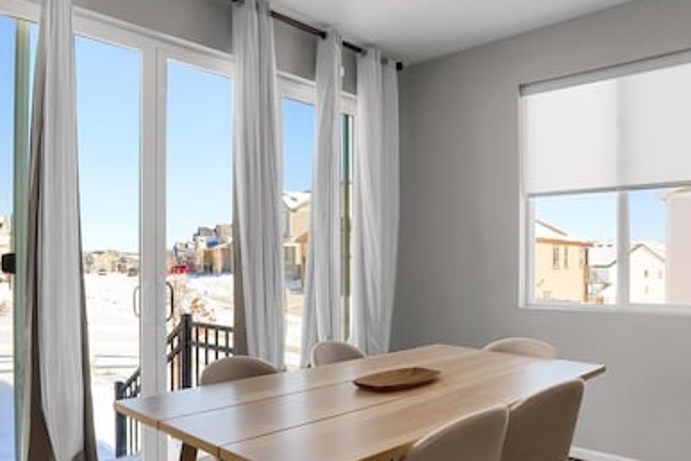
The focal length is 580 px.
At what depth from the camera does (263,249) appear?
10.9 ft

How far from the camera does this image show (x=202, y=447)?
153 cm

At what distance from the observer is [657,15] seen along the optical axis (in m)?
3.62

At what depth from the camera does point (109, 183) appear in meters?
2.91

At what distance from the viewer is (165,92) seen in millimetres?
3139

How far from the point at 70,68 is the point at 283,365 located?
1.94 m

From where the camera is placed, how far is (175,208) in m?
3.20

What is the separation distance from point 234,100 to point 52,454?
205 cm

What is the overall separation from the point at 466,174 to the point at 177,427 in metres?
3.20

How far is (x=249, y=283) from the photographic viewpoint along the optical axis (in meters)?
3.24

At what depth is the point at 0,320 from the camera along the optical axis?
247 cm

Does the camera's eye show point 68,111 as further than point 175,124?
No

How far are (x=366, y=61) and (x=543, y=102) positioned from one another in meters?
1.24

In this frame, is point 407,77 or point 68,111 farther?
point 407,77

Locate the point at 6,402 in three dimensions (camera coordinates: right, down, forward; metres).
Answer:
(-1.56, 0.79, 2.48)

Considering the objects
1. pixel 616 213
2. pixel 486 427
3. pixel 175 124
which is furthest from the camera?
pixel 616 213

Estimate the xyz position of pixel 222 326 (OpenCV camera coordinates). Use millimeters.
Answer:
(-745, 575, 3383)

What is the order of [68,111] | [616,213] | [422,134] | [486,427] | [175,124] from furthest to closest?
[422,134], [616,213], [175,124], [68,111], [486,427]

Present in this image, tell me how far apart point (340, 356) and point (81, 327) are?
1.31 meters

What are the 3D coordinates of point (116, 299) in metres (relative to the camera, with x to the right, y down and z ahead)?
(-1.21, 0.36, 2.92)

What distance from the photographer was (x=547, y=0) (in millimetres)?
3648

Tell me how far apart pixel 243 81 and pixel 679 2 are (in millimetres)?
2514

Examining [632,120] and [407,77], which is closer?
[632,120]
